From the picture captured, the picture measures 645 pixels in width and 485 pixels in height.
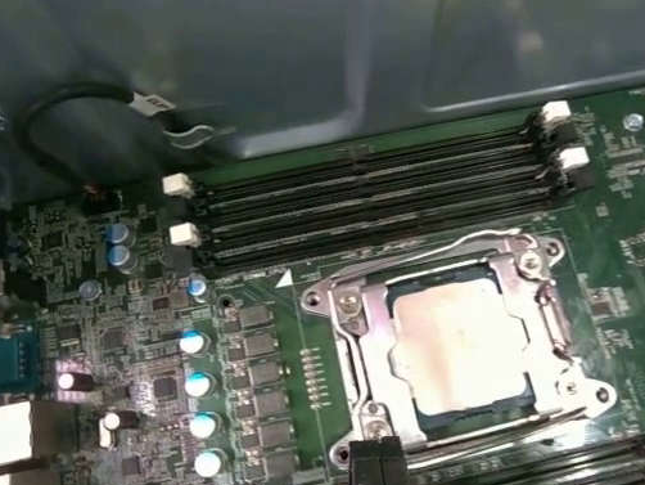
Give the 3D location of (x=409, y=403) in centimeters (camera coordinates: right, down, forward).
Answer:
(3.0, 5.5, 17.1)

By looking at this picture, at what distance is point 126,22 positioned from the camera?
14.1 centimetres

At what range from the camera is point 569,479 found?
0.541 feet

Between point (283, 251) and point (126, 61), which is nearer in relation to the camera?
point (126, 61)

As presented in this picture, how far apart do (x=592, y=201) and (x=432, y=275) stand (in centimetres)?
7.5

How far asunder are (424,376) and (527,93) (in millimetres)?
123

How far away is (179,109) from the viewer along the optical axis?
0.18m

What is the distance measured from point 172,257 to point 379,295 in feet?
0.24

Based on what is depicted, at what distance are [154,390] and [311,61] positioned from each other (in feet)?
0.41

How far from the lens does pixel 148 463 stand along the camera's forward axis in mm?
175

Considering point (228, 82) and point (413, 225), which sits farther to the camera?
point (413, 225)

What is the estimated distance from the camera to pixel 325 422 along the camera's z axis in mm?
177

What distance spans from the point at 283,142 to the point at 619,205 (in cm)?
13.8

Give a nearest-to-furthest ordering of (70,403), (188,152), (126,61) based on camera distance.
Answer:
1. (126,61)
2. (70,403)
3. (188,152)

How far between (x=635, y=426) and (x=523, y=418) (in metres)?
0.04

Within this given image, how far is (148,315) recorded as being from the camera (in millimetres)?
192

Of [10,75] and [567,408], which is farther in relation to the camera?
[567,408]

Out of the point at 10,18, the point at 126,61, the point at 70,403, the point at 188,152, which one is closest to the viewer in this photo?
the point at 10,18

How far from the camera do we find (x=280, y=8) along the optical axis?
0.476 feet

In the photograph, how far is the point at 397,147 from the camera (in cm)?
21.0

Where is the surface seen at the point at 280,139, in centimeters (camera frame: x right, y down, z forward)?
(-1.7, -4.1, 20.9)

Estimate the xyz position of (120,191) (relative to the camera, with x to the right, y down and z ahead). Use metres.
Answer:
(-0.081, -0.021, 0.209)

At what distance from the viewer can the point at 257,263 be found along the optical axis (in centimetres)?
19.4
